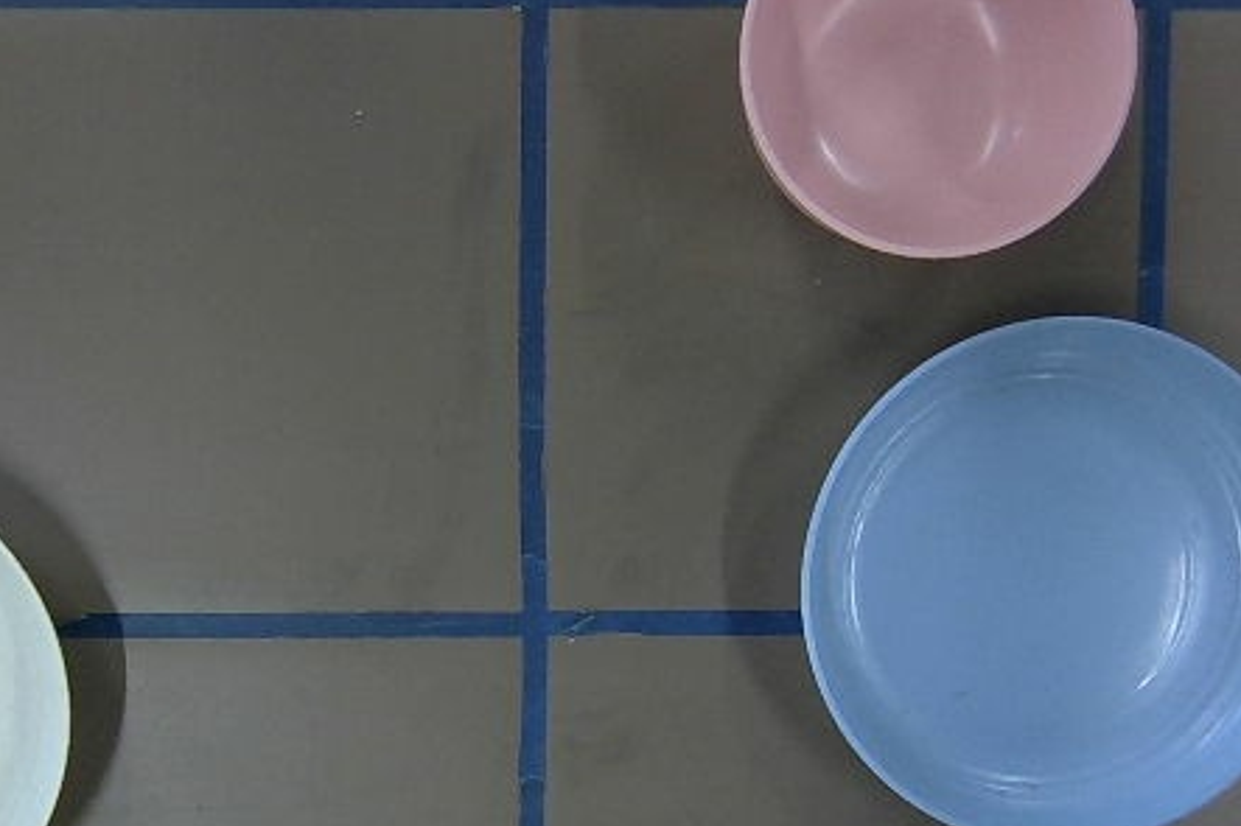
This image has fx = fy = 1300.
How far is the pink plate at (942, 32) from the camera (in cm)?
44.4
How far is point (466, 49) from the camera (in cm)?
49.6
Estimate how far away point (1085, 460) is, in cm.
50.4
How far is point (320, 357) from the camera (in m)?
0.504
